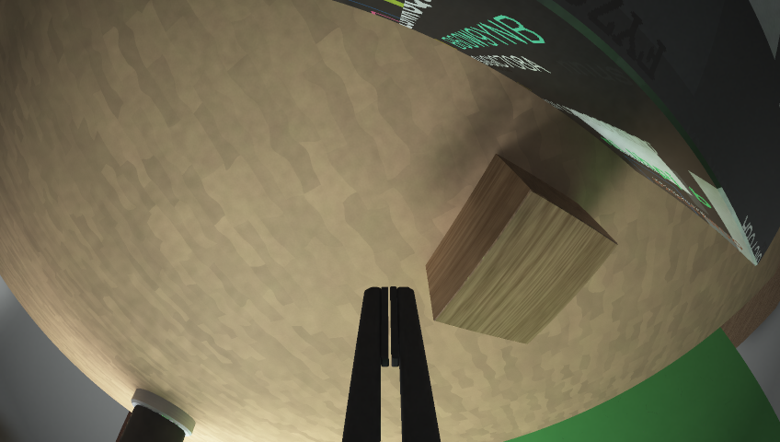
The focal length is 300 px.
Which way to the block @ <513, 256> from the tool tip, left or right?
=> right
Looking at this frame, should the TCP go left to align with the point at <316, 331>? Write 1 for yes and 0 for no.
=> 1
Do you need to move left to be aligned with the point at <519, 140>? Write 1 for yes and 0 for no.
=> 0
How far ahead of the fingertips is the point at <330, 68>, measured along the gripper's pointing direction?
=> 0.029 m
How far sideways must you move the gripper to be aligned with the point at <330, 68>?
=> 0.019 m left
how far forward along the approach axis is the point at <519, 140> relative to the finger tips
=> 0.027 m
The point at <316, 331>: how far in front of the fingers, along the direction the hand points?
=> 0.025 m
